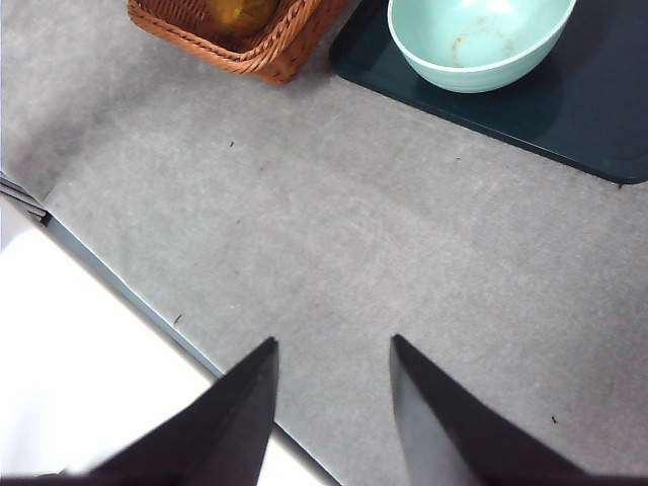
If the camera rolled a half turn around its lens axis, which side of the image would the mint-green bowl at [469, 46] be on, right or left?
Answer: left
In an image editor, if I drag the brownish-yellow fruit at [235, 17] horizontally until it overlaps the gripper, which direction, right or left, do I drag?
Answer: right
